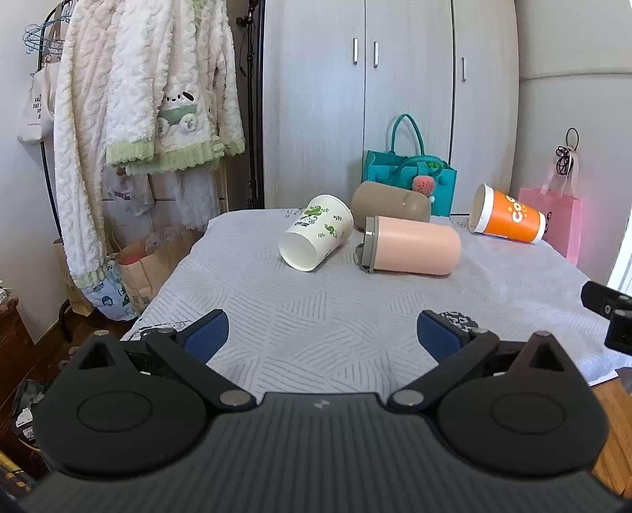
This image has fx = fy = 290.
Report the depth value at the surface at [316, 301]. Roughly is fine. From the lens, the surface at [316, 301] is about 283 mm away.
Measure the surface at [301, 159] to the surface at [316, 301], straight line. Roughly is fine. The actual distance between the surface at [301, 159] and the surface at [316, 301] is close to 784 mm.
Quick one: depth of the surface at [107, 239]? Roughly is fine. The surface at [107, 239] has a depth from the camera of 1126 mm.
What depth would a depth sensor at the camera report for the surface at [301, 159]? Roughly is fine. The surface at [301, 159] sits 984 mm from the camera.
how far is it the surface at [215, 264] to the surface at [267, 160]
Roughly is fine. The actual distance between the surface at [215, 264] and the surface at [267, 160] is close to 711 mm.
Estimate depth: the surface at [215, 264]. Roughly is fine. The surface at [215, 264] appears at a camera distance of 339 mm.
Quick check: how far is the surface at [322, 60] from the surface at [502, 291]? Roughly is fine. The 3D distance between the surface at [322, 60] and the surface at [502, 291] comes to 892 mm.
